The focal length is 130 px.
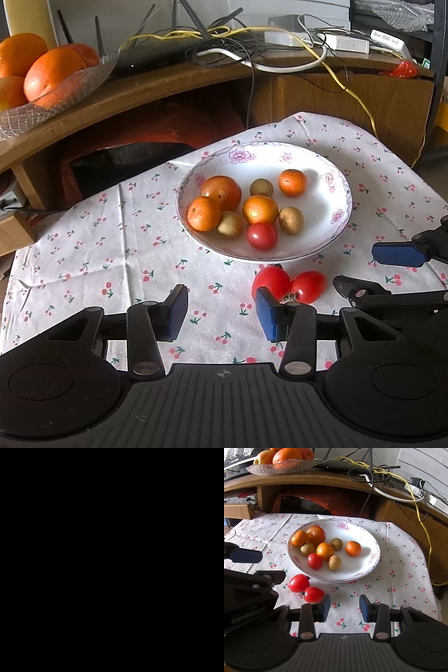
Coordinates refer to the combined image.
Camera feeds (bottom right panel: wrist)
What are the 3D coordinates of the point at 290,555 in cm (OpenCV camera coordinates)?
(-8.0, -0.8, 21.6)

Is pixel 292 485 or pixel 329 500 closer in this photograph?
pixel 329 500

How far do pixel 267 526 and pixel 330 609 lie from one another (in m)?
0.292

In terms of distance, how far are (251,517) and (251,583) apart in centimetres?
37.8

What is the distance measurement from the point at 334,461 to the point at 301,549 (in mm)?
414

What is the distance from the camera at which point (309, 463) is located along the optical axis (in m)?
0.279

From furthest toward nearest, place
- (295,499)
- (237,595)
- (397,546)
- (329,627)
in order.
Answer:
(295,499), (397,546), (329,627), (237,595)

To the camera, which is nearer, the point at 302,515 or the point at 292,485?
the point at 302,515

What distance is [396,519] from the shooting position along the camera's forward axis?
1.086 feet

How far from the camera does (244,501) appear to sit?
33.7 cm

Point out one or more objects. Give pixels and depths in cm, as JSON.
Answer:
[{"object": "large orange fruit", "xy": [315, 535], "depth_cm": 25.0}, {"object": "white flowered plate", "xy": [360, 530], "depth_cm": 29.6}]

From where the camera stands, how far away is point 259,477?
281mm

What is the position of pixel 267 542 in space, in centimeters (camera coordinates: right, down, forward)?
(-16.5, -4.4, 27.9)

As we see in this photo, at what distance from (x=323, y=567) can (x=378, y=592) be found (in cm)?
11.1

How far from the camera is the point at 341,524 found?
12.21 inches

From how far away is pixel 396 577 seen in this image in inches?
9.63

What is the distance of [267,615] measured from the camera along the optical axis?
0.243 ft

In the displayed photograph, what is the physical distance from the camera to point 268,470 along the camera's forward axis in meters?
0.248
